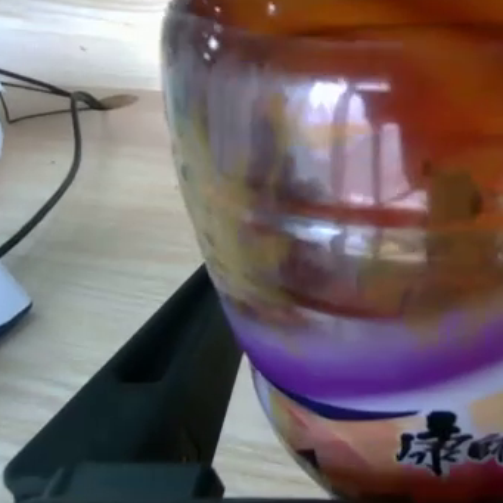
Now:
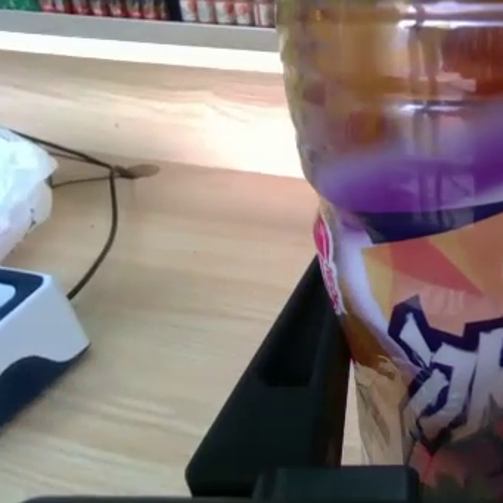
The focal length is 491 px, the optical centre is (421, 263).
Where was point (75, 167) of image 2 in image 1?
[39, 99]
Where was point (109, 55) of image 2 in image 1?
out of view
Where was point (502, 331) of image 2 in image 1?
moved
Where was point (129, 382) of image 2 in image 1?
[76, 353]
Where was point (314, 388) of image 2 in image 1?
on the gripper
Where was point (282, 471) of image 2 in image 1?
on the gripper
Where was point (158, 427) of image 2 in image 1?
hidden
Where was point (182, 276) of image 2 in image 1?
[156, 217]
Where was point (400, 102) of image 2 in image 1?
moved
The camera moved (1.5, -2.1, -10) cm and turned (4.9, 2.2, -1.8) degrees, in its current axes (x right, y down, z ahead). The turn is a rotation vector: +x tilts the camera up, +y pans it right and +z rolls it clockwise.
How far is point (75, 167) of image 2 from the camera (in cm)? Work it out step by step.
In image 1: (39, 99)
Lens distortion: small
With the camera's turn undone = (39, 99) rotated by (-4.9, -2.2, 1.8) degrees = (23, 128)
Shift in x = 23 - 75 = -52 px
Pixels from centre = 23 - 421 = -398 px
Depth = (focal length * move right - pixels from centre * move ahead) / shift = (491 * 1.5 - (-398) * (-10)) / (-52) = (736.5 - 3980) / (-52) = -3243.5 / (-52) = 62.4 cm
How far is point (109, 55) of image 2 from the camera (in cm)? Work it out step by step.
In image 1: out of view, so can't triangulate
Estimated depth: about 48.4 cm
